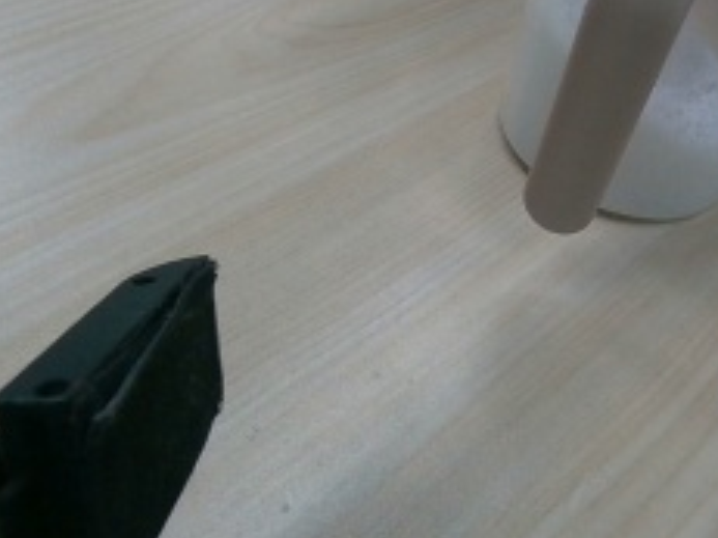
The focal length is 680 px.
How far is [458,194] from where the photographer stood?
0.196 metres

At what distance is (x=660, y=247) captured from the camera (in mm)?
187

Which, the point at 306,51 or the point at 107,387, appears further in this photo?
the point at 306,51

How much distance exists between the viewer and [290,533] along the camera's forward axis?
135 mm

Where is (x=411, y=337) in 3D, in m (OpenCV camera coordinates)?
(0.013, 0.017, 0.165)

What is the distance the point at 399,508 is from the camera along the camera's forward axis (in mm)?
138

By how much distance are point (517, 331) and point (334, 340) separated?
0.045m

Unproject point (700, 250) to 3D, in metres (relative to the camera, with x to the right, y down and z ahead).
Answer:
(0.099, -0.005, 0.187)

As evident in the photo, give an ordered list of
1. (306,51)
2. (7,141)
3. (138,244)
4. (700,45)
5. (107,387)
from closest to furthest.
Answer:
(107,387) → (700,45) → (138,244) → (7,141) → (306,51)

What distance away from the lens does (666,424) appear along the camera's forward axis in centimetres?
15.2

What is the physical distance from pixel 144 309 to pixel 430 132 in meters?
0.147

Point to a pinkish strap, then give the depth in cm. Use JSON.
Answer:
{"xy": [610, 69], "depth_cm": 12.5}

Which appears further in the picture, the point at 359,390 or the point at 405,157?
the point at 405,157

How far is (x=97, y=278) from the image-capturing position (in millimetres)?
172

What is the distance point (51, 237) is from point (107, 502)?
125mm

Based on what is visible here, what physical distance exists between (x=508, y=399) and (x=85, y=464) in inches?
4.21

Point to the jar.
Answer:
(679, 69)

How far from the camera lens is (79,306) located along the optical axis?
0.166 metres

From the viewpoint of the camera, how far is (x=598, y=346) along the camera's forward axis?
16.5 centimetres
